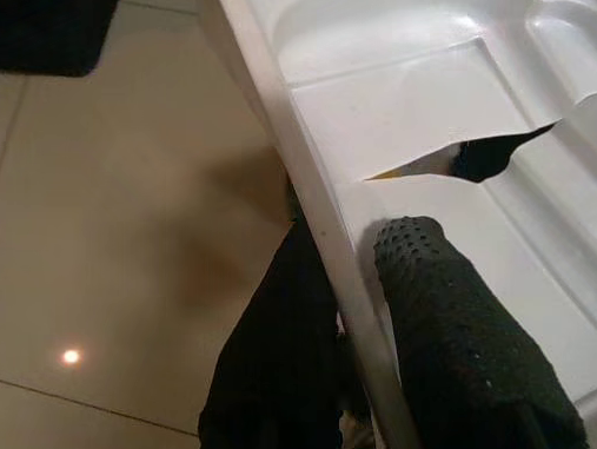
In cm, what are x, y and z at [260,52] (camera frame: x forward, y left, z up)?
(9.9, 0.8, 3.6)

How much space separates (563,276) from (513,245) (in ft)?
0.054

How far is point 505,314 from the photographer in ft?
0.214

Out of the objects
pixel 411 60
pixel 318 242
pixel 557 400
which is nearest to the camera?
pixel 557 400

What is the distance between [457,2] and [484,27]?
0.013m

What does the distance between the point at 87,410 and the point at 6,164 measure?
0.343 meters

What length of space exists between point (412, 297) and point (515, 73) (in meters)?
0.114

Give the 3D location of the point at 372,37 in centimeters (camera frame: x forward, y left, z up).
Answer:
(14.4, -2.3, 5.8)

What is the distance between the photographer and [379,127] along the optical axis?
0.437 ft

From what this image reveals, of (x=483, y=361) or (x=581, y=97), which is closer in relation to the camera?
(x=483, y=361)

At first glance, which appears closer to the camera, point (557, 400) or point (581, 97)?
point (557, 400)

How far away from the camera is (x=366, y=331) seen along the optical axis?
0.262ft

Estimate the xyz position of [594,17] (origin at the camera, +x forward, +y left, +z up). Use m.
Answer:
(0.151, -0.098, 0.069)

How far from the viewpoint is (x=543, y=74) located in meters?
0.149

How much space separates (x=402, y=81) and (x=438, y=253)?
8.2 centimetres

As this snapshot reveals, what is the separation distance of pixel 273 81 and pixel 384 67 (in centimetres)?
6.0

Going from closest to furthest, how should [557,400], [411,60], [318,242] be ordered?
[557,400] → [318,242] → [411,60]

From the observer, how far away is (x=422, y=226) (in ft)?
0.269

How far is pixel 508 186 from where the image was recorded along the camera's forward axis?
0.464 ft

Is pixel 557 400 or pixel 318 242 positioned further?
pixel 318 242

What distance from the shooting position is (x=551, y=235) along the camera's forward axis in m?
0.138

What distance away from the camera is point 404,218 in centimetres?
8.4

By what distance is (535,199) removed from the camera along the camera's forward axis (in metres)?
0.140
